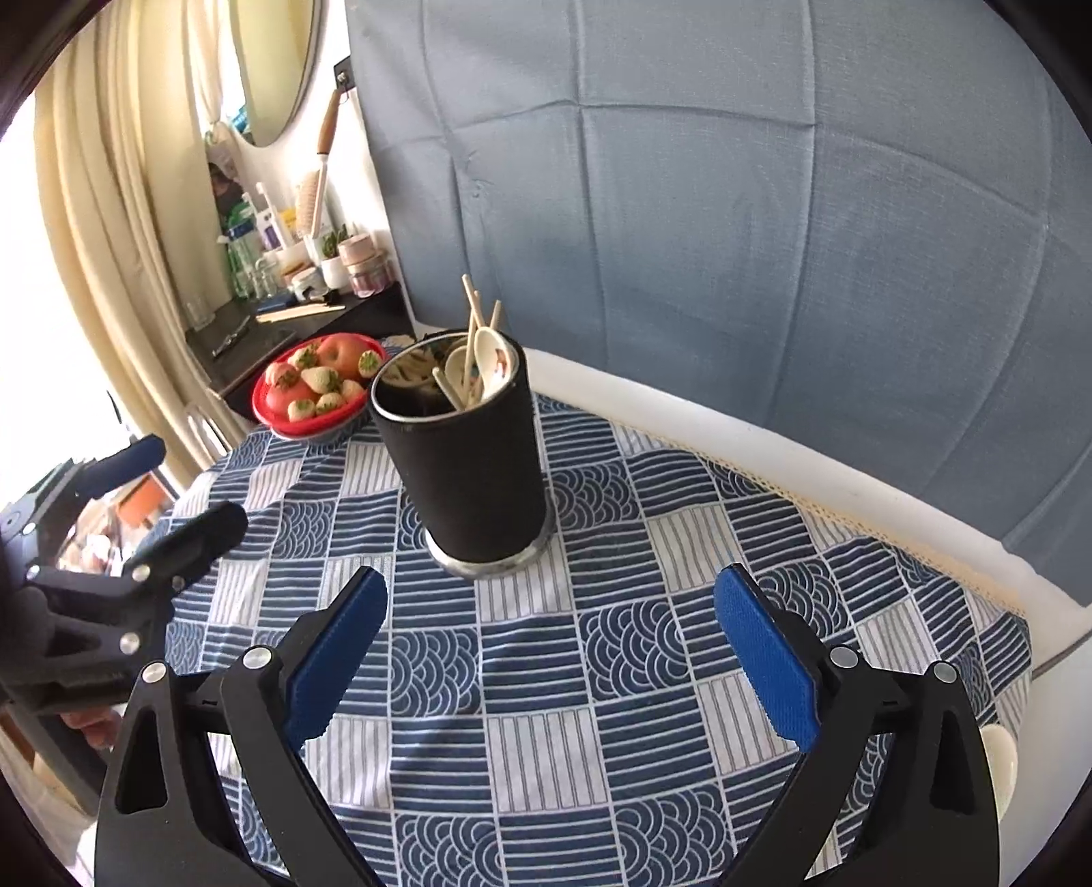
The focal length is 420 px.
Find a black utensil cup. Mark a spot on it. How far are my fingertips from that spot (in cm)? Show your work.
Where the fingertips would meet: pixel (548, 569), depth ≈ 12.9 cm
Black utensil cup: pixel (471, 472), depth ≈ 25.6 cm
Ahead = object depth - fingertip depth = 25.6 - 12.9 = 12.7 cm
Right of the fingertips ≈ -4.6 cm
Down from the fingertips ≈ -2.5 cm
Straight-line distance = sqrt(ahead^2 + right^2 + down^2) = sqrt(12.7^2 + (-4.6)^2 + (-2.5)^2) = 13.7 cm
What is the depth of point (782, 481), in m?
0.374
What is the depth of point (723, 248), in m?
0.306
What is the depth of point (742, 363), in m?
0.369
